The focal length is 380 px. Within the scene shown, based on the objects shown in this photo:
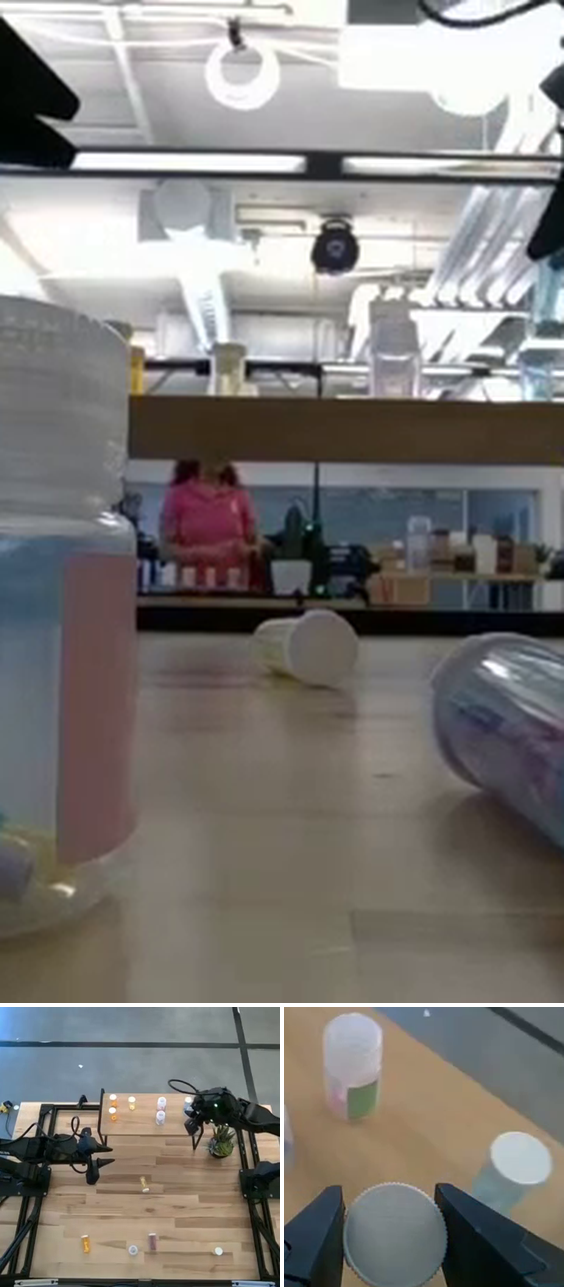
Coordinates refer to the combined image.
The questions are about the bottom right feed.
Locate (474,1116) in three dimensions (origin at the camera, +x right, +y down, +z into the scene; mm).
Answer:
(32, -20, 258)

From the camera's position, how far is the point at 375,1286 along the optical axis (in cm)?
8.6

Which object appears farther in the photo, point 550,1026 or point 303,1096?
point 550,1026

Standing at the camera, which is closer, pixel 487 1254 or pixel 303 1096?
pixel 487 1254

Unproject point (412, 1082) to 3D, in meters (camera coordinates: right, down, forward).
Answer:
(-0.009, -0.044, 0.263)

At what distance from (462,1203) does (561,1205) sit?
15.9 cm

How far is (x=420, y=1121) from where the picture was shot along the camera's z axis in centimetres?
24.7

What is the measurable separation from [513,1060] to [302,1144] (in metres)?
1.606

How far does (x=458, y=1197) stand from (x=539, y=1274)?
0.119ft

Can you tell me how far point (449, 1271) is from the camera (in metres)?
0.093

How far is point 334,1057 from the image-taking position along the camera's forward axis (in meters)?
0.199

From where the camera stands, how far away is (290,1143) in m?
0.209

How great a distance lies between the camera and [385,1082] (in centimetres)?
25.9

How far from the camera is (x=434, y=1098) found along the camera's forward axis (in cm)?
25.9

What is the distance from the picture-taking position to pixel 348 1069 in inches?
7.96

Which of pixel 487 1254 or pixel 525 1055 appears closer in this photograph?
pixel 487 1254

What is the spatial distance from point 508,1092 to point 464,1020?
0.433 m

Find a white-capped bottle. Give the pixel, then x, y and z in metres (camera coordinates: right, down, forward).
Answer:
(395, 1235), at (-0.007, 0.020, 0.087)
